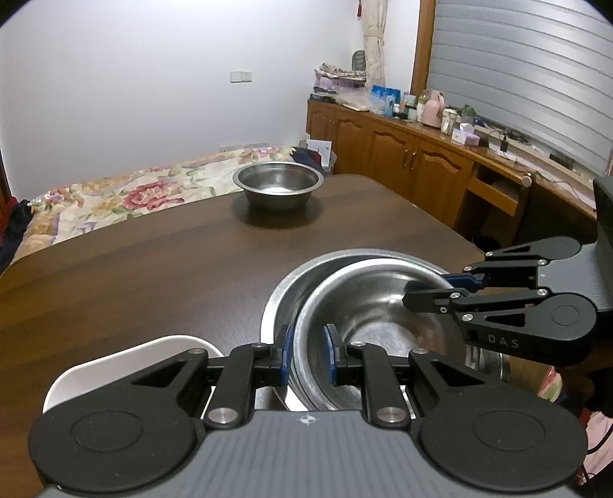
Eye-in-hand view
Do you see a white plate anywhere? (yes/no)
yes
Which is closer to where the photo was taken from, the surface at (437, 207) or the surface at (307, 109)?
Going with the surface at (437, 207).
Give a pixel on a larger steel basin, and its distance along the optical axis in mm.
(303, 280), 192 millimetres
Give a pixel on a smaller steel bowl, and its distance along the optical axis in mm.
(279, 185), 443 millimetres
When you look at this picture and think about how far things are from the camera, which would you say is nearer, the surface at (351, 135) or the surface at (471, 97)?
It's the surface at (471, 97).
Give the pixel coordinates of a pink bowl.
I can't spot any pink bowl.
